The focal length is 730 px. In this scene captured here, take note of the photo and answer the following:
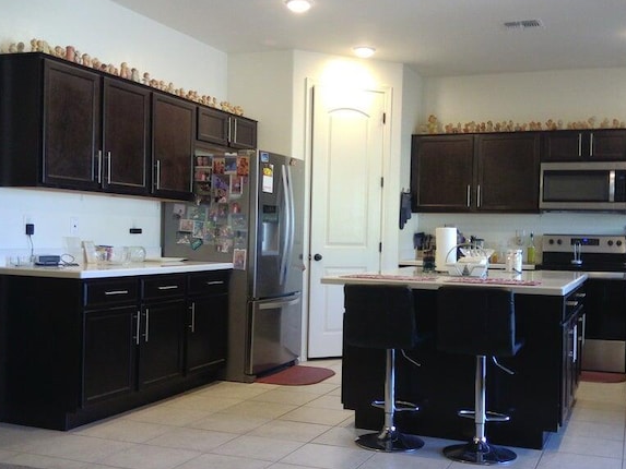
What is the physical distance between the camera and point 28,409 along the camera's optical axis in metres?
4.17

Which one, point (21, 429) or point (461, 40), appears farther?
point (461, 40)

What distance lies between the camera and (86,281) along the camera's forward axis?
4.07 m

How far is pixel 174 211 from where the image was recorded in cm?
572

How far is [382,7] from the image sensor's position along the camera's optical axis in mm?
5145

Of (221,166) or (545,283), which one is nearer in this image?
(545,283)

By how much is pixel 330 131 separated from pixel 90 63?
8.21ft

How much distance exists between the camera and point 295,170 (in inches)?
238

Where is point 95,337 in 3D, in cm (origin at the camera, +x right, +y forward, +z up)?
(-124, 415, -59)

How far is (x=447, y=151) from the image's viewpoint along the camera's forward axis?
700 centimetres

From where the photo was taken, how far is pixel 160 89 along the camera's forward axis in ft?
17.2

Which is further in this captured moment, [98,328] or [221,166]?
[221,166]

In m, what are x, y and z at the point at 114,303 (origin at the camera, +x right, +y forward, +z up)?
(-1.17, 4.28, -0.41)

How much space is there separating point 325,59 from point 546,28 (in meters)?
1.96

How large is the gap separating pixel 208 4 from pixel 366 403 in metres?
2.99

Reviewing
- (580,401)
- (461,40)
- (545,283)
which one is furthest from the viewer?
(461,40)

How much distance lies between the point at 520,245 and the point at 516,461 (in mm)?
3642

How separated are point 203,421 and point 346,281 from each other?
127 cm

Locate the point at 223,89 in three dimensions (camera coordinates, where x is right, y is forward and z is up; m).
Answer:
(-0.82, 6.66, 1.32)

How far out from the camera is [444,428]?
405cm

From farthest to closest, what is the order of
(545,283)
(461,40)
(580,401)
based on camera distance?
(461,40), (580,401), (545,283)

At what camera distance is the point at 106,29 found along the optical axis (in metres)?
5.15

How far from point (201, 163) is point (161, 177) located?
50 cm
